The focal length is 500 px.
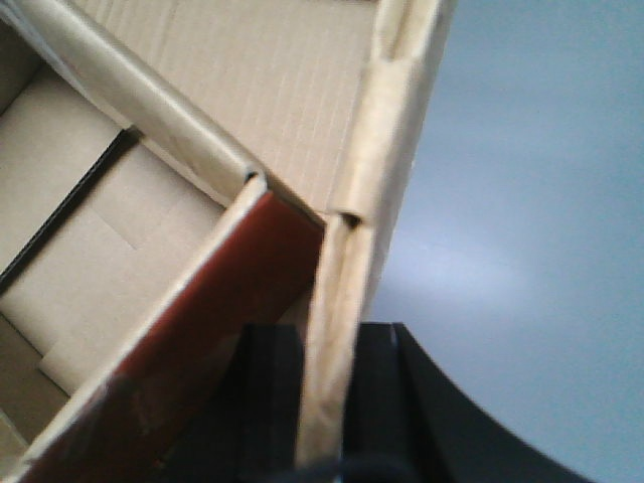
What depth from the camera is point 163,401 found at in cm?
13.6

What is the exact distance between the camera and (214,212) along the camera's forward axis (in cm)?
28.1

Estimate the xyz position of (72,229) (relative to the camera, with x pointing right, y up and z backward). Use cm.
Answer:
(-14.8, -0.1, -29.4)

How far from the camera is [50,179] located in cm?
30.3

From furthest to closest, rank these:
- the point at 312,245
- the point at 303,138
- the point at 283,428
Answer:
1. the point at 303,138
2. the point at 312,245
3. the point at 283,428

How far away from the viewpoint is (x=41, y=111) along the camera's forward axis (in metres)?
0.318

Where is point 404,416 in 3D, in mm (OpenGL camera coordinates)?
(13, -32, -83)

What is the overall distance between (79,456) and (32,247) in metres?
0.214

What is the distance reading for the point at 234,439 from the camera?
0.249 ft

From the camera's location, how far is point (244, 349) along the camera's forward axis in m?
0.099

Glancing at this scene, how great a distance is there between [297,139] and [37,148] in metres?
0.167

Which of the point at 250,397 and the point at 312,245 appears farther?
the point at 312,245

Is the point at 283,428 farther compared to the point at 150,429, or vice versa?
the point at 150,429

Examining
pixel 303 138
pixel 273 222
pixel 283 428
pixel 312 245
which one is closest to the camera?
pixel 283 428

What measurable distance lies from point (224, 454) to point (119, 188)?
0.829 ft

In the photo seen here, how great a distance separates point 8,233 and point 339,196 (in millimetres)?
283

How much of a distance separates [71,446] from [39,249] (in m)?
0.217

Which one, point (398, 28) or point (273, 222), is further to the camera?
point (273, 222)

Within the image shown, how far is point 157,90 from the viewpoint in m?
0.132

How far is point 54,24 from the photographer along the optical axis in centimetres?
14.3

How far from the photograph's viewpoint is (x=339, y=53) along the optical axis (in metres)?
0.282

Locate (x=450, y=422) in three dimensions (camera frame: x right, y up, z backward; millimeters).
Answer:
(18, -29, -74)

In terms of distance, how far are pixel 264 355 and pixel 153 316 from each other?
2.9cm
